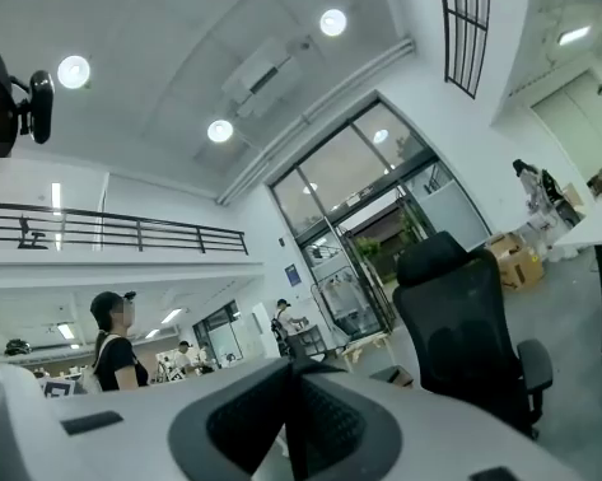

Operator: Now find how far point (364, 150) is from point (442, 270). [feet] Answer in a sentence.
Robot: My estimate is 13.1 ft.
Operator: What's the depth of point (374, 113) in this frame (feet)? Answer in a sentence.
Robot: The depth is 13.1 ft.
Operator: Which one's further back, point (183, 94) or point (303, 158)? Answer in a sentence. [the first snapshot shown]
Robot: Point (303, 158) is further.
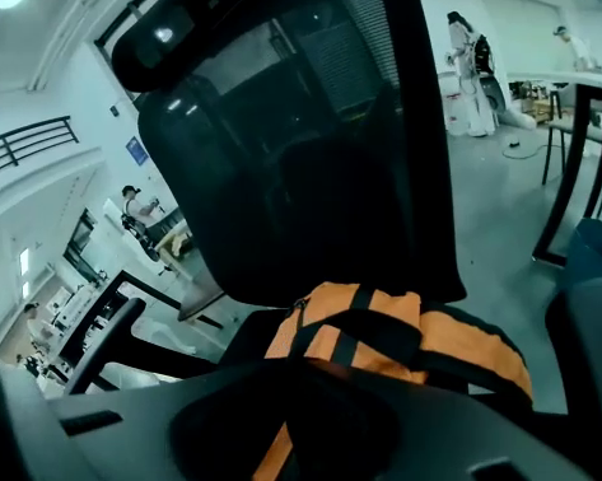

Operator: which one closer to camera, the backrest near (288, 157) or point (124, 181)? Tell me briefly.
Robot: the backrest near (288, 157)
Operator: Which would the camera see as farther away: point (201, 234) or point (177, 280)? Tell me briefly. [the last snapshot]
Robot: Point (177, 280).
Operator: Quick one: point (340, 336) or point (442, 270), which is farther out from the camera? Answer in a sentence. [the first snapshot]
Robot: The farther one is point (340, 336).
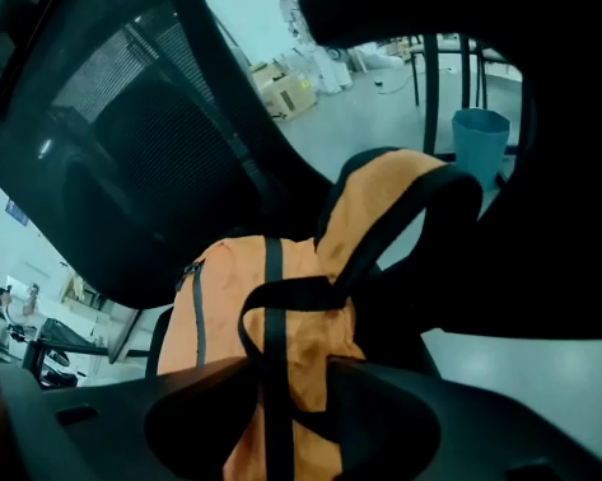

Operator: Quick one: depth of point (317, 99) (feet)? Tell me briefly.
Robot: Close to 7.3 ft.
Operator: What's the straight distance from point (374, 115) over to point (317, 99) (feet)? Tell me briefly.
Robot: Just about 4.0 ft.
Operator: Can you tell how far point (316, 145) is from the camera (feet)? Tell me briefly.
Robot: Somewhere near 4.7 ft.
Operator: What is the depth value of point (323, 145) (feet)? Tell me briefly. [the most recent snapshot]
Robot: Approximately 4.5 ft.
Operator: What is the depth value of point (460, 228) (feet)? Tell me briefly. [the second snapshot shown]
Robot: Close to 3.0 ft.
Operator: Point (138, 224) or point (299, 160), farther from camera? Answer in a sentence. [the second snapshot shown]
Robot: The farther one is point (138, 224).
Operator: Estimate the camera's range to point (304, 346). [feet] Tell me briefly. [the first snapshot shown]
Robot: Around 11.8 ft.
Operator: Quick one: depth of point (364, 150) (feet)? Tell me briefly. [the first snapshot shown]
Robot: Maybe 13.3 ft.
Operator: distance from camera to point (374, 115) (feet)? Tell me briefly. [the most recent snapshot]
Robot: 4.5 ft, roughly.
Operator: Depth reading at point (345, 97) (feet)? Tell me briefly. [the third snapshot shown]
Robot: Approximately 6.2 ft.
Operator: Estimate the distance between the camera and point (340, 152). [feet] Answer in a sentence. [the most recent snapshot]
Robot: The camera is 4.0 ft from point (340, 152).
